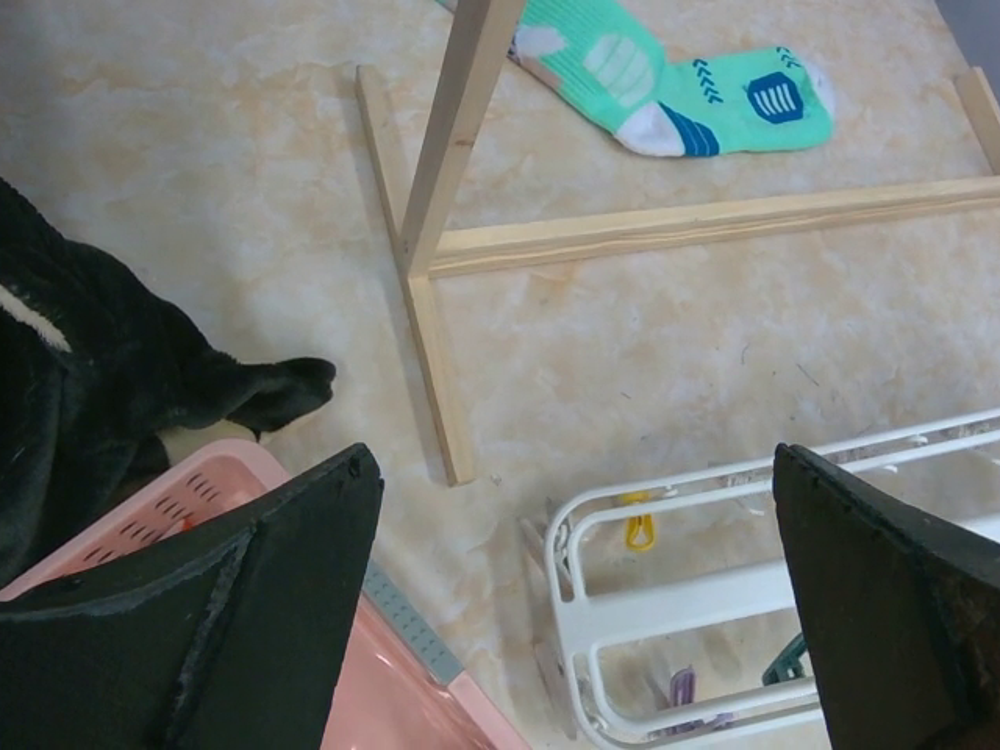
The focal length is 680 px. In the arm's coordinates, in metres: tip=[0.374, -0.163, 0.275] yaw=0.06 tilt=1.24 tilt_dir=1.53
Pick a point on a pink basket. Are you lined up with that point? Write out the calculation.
Pink basket: pixel (396, 711)
Where the gripper would land, going straight down: (436, 562)
Offset right in the image ≈ -0.015 m
Offset up in the image ≈ -0.075 m
Image right, in the arm's axes = (cos(yaw), sin(yaw)) = (cos(0.06), sin(0.06)) = (0.998, 0.060)
Image up, in the arm's axes = (-sin(yaw), cos(yaw)) = (-0.060, 0.998)
Move = offset right × image right + offset up × image up = -0.015 × (0.998, 0.060) + (-0.075) × (-0.060, 0.998) = (-0.010, -0.076) m
Goal = tip + move = (0.374, -0.163) + (-0.010, -0.076) = (0.364, -0.239) m
Distance to move = √((-0.010)² + (-0.076)²) = 0.077 m
Lined up (within 0.02 m)? 0.077 ≥ 0.02, so no
